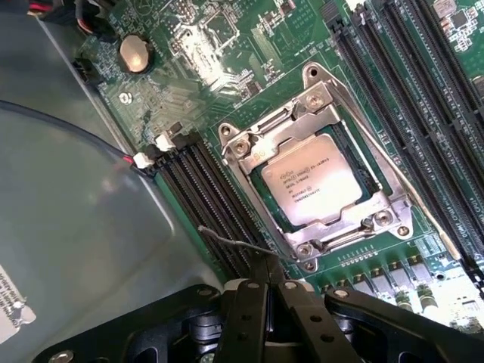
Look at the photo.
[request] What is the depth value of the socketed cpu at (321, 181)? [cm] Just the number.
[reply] 15.6
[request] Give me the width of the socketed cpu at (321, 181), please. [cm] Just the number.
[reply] 4.4
